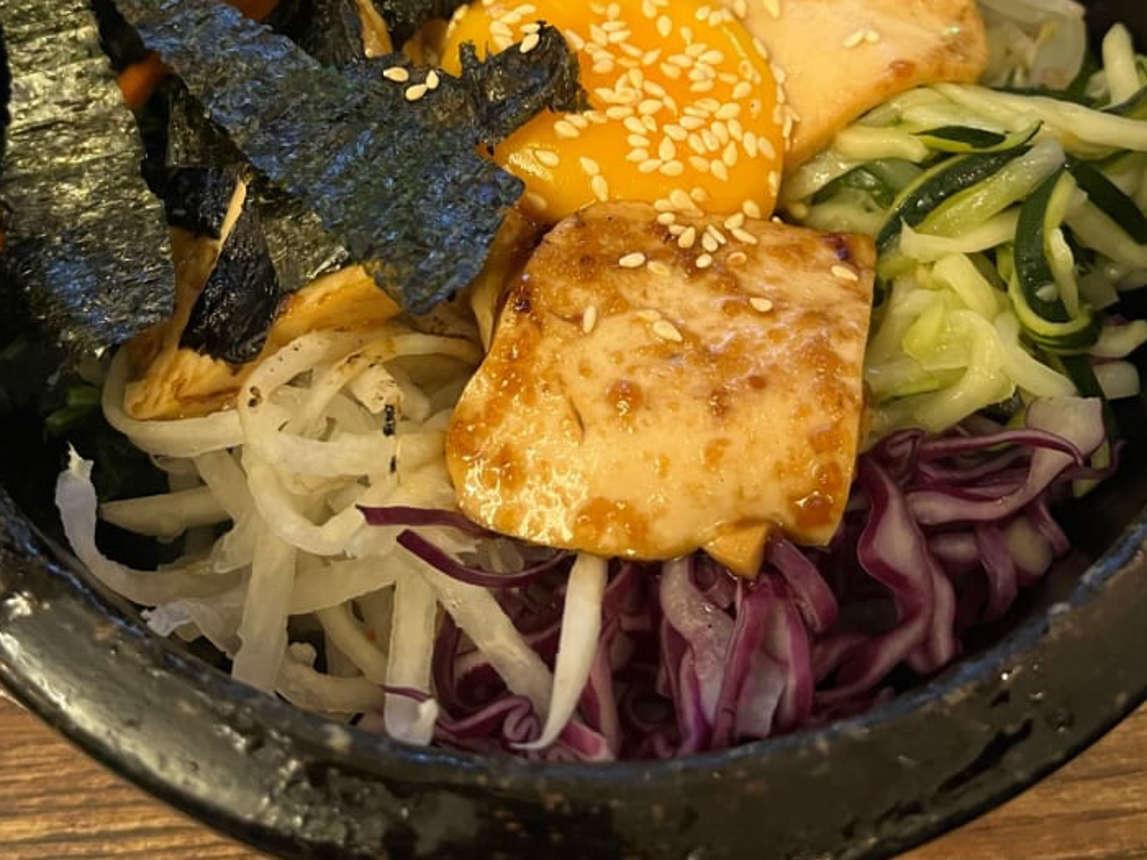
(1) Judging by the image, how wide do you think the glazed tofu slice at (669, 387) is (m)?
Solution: It's about 0.052 m across.
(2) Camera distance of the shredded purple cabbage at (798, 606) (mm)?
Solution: Close to 225 mm.
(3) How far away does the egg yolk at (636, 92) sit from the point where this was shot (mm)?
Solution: About 255 mm from the camera.
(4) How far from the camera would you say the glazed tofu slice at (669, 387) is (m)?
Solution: Approximately 0.229 m.
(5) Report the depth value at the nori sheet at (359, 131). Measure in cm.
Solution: About 23.6 cm from the camera.
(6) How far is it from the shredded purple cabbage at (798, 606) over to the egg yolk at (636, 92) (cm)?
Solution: About 7.0 cm.
